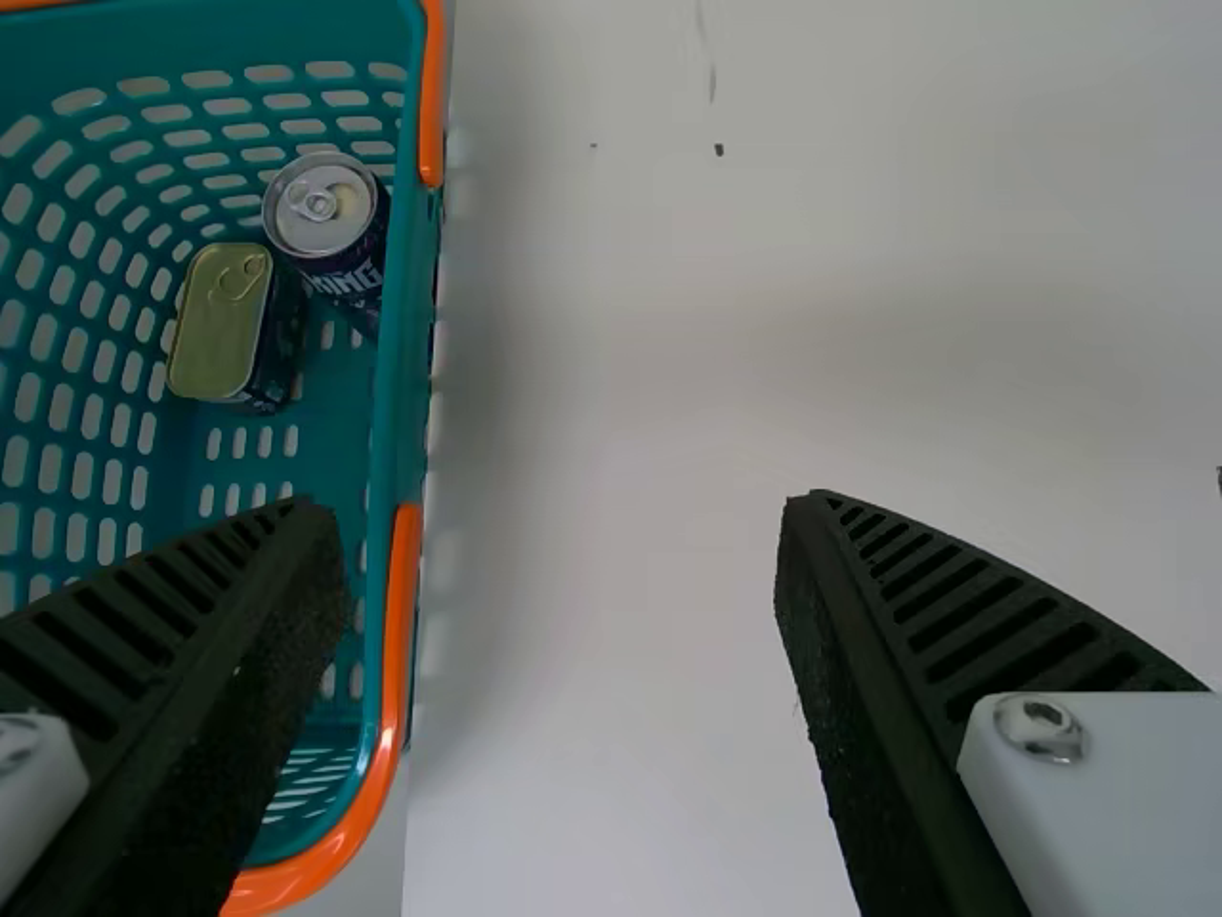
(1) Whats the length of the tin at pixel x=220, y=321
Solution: 10.2 cm
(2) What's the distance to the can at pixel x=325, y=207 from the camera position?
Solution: 33.6 cm
